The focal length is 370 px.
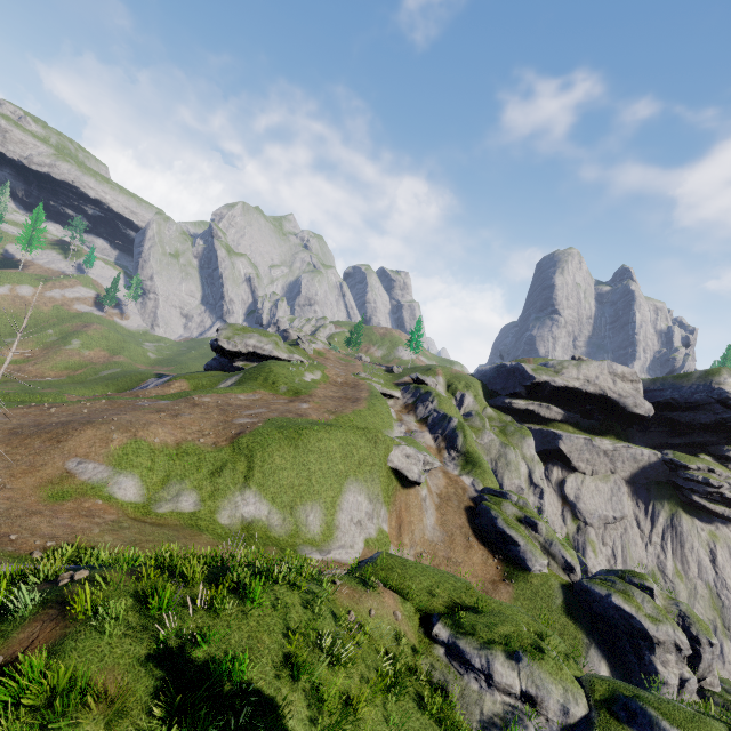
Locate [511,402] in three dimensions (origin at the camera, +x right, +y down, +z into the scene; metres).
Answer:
(24.33, 6.20, 61.06)

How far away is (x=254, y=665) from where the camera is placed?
827 cm

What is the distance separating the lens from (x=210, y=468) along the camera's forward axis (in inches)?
877

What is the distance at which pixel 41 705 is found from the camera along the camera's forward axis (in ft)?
21.1

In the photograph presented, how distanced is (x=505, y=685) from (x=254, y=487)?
1563 centimetres

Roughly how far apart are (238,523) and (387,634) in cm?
1132

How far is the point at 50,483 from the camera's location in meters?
17.5

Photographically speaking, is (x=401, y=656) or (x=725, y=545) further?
(x=725, y=545)

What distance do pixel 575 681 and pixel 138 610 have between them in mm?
14089

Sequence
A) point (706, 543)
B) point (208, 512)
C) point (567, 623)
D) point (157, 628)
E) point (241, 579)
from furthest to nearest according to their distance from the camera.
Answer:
point (706, 543), point (567, 623), point (208, 512), point (241, 579), point (157, 628)

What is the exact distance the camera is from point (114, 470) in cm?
1953

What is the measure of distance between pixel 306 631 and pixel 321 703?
158cm

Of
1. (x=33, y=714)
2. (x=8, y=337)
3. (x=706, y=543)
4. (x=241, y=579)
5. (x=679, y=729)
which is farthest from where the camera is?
(x=8, y=337)

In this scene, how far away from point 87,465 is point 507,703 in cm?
2132

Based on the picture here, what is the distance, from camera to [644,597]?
22.5m

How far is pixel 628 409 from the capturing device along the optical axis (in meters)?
57.9

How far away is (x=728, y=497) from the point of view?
52.1 m

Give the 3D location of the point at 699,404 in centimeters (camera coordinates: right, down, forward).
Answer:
(5196, 613, 5684)

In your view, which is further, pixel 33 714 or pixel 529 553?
pixel 529 553

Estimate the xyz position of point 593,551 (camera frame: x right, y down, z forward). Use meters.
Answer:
(31.23, 25.44, 50.09)

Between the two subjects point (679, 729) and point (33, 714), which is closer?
point (33, 714)

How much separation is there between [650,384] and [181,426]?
7328cm

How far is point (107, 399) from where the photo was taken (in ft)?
95.5
